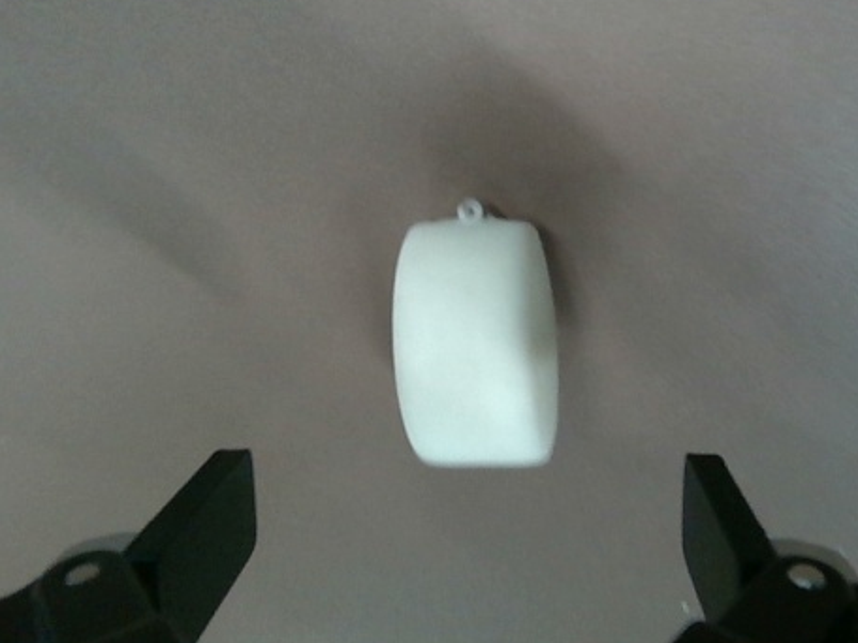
How much up-down offset separates the bun near (476, 346) from the TCP's approach line in the tool frame, in cm? Answer: up 3.3 cm
How big is the sideways gap from the hand to the bun near (476, 346), and which way, in cm? Answer: right 0.2 cm
Estimate how much forward motion is left before the fingertips draw level with the bun near (476, 346). Give it in cm. Answer: 0.7 cm
